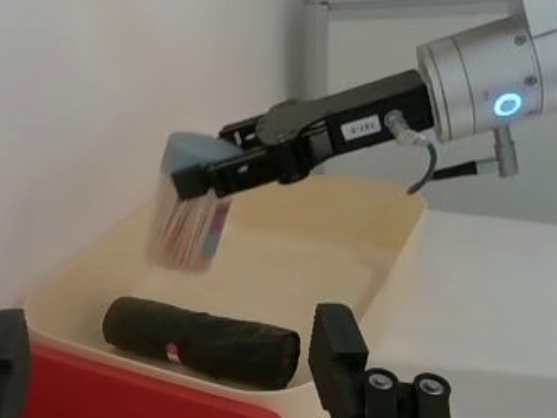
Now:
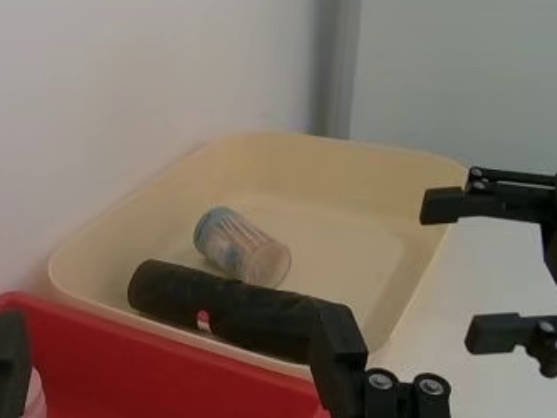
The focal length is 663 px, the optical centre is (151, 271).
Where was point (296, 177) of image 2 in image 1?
[267, 210]
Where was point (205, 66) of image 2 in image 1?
[175, 110]
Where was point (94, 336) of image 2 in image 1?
[66, 372]
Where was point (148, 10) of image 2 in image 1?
[114, 63]
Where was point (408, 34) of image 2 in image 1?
[374, 69]
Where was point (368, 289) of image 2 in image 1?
hidden
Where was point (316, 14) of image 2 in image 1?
[286, 53]
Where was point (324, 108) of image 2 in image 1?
hidden
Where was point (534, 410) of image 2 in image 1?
out of view
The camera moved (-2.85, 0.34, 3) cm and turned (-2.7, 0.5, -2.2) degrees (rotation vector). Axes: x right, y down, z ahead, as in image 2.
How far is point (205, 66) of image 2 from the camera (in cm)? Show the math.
Same point in image 1: (175, 110)
Lens distortion: small
With the camera's turn undone = (175, 110) rotated by (2.7, -0.5, 2.2) degrees = (176, 78)
Parallax in x = 176 - 205 = -29 px
Pixels from centre = 176 - 151 = 25 px
Depth = (focal length * move right - pixels from centre * move ahead) / parallax = (663 * (-2.85) - 25 * 3) / (-29) = (-1889.55 - 75) / (-29) = -1964.55 / (-29) = 67.7 cm
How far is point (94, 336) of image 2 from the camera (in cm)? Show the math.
Same point in image 1: (66, 372)
Lens distortion: small
With the camera's turn undone = (66, 372) rotated by (2.7, -0.5, 2.2) degrees = (57, 337)
Parallax in x = 57 - 94 = -37 px
Pixels from centre = 57 - 151 = -94 px
Depth = (focal length * move right - pixels from centre * move ahead) / parallax = (663 * (-2.85) - (-94) * 3) / (-37) = (-1889.55 - (-282)) / (-37) = -1607.55 / (-37) = 43.4 cm
